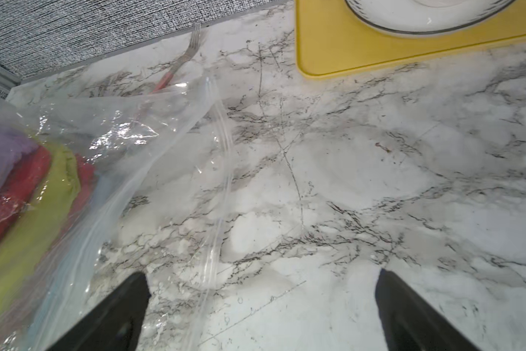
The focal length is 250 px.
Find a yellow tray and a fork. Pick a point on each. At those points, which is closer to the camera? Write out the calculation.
Yellow tray: pixel (339, 46), depth ≈ 36.3 cm
Fork: pixel (193, 46), depth ≈ 49.4 cm
Comparison: 36.3 < 49.4
Closer: yellow tray
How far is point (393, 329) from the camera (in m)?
0.091
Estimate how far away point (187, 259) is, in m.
0.314
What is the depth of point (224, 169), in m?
0.351
